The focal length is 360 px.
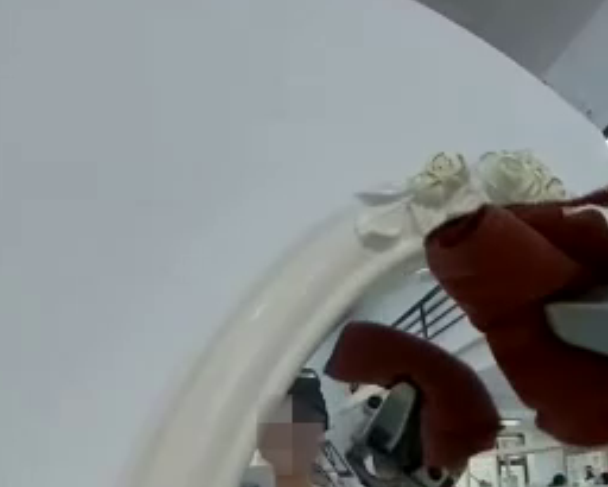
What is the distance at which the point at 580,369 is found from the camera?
13.1 centimetres

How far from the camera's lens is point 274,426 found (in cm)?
13.9

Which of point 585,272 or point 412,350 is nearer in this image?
point 585,272

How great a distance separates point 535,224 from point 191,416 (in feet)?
0.539

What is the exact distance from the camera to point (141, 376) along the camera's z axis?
134 millimetres

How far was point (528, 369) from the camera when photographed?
151 mm

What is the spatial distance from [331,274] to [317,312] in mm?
23

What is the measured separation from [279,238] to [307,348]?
0.209ft

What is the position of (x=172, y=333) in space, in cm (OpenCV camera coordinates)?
(-5.8, 3.8, 14.8)

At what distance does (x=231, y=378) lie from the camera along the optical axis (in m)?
0.139

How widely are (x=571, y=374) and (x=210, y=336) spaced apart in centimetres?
16.5

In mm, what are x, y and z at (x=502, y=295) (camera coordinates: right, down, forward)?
(90, 20, 151)

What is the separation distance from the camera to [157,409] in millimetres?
126

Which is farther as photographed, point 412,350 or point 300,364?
point 412,350

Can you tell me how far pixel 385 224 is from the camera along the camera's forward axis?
208mm

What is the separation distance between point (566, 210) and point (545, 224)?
1.2cm

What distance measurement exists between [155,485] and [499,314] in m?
0.168

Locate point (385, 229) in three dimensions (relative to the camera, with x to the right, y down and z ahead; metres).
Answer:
(0.046, -0.009, 0.206)

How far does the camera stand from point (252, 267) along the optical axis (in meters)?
0.179

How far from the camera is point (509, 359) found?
0.518 ft
